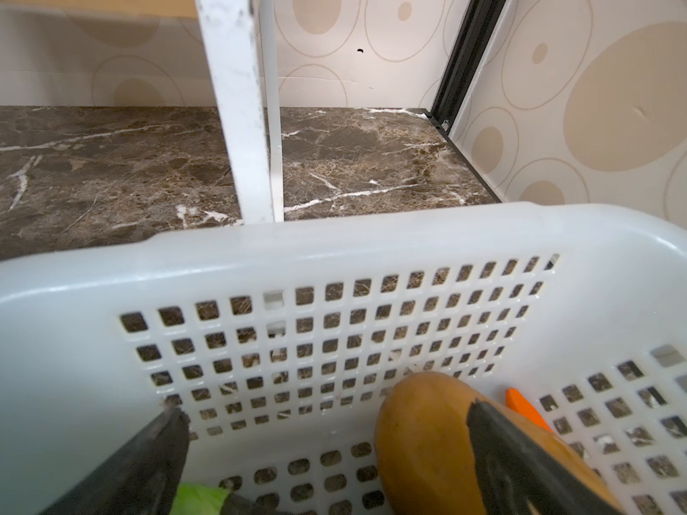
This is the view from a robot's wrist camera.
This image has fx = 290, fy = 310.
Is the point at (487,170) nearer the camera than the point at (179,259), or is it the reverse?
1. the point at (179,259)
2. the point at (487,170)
1.
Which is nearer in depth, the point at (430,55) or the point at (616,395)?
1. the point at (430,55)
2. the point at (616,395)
2.
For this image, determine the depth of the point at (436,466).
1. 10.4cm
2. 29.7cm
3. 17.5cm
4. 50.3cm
1.
